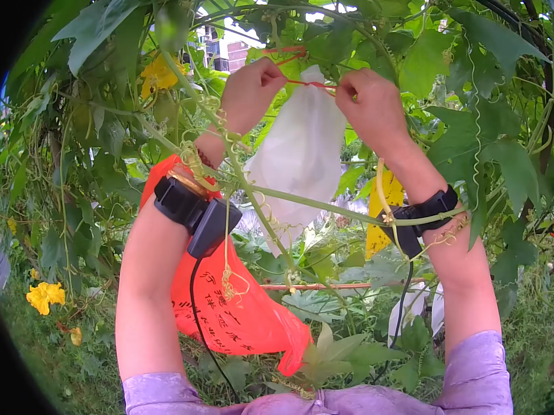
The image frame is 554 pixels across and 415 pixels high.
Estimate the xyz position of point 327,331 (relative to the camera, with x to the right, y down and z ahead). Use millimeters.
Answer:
(81, 219, 322)

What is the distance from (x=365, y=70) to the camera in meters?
0.193

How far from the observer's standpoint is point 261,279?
67.6cm

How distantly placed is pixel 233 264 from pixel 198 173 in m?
0.152

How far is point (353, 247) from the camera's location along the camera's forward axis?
1.440ft

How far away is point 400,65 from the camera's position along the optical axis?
25.0 cm

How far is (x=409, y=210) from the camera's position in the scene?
0.692ft

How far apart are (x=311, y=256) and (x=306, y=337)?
0.330 metres

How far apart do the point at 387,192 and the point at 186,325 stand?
1.505ft

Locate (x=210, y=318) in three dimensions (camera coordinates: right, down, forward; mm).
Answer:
(-131, 206, 348)

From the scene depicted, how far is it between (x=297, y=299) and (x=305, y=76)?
3.079 feet

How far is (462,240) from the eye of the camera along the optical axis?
16.2 cm

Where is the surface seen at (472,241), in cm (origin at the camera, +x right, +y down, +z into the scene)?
(20.1, 3.8, 15.0)

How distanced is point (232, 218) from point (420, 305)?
0.634 metres

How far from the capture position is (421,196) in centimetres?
19.2

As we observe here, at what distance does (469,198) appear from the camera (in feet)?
0.558

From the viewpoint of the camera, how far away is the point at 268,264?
0.728 metres
